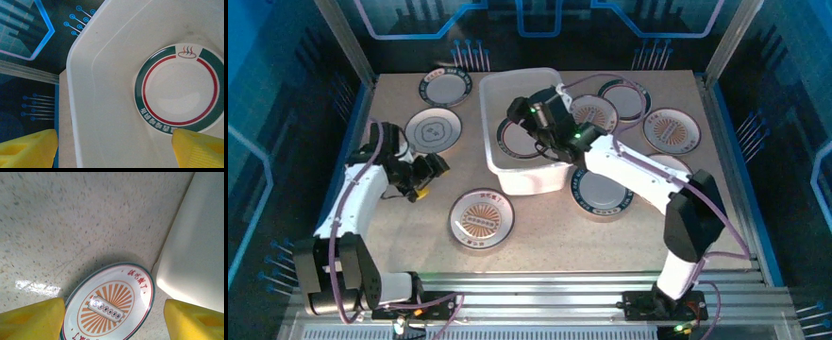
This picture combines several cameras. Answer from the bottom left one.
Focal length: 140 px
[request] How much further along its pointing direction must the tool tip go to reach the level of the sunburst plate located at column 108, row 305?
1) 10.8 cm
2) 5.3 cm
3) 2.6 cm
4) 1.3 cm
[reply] 1
